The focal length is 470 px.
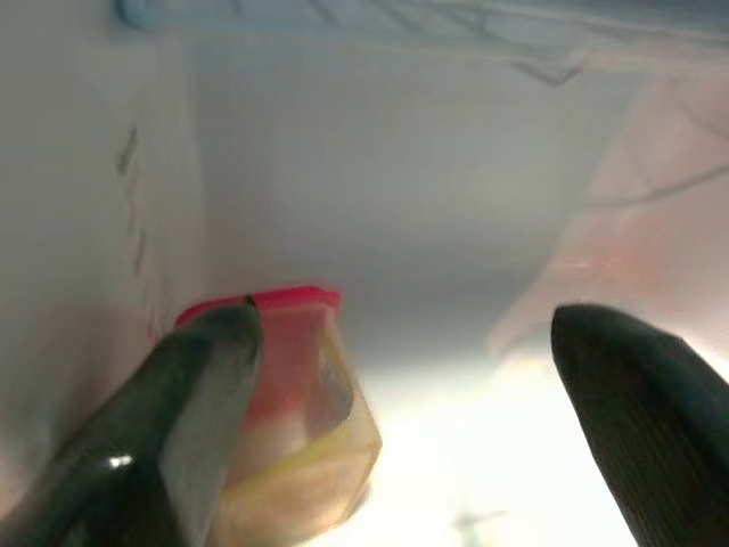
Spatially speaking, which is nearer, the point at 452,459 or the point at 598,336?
the point at 598,336

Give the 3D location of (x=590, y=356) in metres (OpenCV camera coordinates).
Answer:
(0.041, 0.014, 0.084)

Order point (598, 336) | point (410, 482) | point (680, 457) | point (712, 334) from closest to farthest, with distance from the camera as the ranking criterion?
point (680, 457) → point (598, 336) → point (410, 482) → point (712, 334)

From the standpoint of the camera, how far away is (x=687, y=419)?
0.199ft

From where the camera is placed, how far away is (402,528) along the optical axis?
8.18 inches

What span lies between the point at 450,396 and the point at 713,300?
21.1cm

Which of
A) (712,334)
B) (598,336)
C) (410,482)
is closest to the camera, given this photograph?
(598,336)

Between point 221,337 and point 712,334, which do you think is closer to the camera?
point 221,337

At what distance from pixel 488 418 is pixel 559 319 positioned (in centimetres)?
18.1

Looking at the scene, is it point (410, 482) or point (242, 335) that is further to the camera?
point (410, 482)

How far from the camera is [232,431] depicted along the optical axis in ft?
0.250

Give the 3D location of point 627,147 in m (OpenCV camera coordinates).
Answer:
(0.184, -0.092, 0.323)

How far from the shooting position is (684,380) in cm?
6.5

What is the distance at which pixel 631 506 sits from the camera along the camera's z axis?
71mm

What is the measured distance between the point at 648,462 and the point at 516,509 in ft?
0.589

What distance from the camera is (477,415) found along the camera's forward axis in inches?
10.26

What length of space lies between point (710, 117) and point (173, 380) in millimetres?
368

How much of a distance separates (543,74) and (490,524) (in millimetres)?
247

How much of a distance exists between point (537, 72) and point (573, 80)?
0.027 metres

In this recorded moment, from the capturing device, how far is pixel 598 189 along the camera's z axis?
0.347 metres

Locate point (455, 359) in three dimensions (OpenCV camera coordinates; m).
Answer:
(0.055, 0.052, 0.290)

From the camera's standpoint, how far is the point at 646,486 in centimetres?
6.7

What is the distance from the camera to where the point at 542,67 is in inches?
10.51
